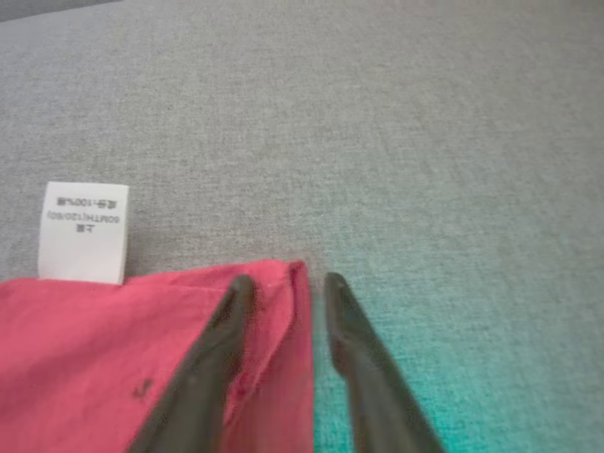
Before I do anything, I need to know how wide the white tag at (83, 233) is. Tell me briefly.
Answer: Edge to edge, the white tag at (83, 233) spans 2.8 cm.
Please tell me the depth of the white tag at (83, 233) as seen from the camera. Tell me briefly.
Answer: Looking through the camera, the white tag at (83, 233) is about 10.3 cm away.
